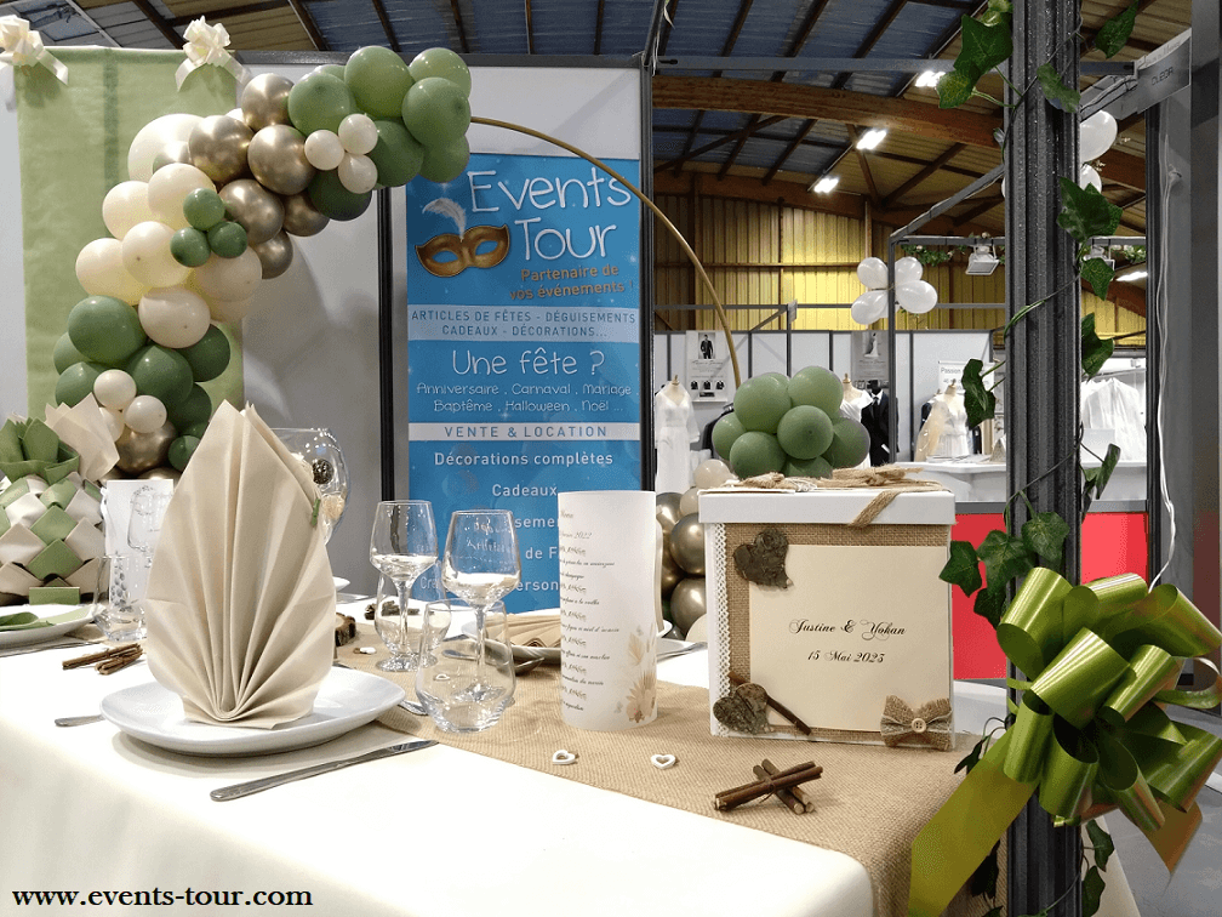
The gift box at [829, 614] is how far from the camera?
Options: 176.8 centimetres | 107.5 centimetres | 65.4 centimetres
107.5 centimetres
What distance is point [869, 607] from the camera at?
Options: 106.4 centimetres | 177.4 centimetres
106.4 centimetres
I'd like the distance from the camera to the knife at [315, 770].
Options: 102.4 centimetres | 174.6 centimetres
102.4 centimetres
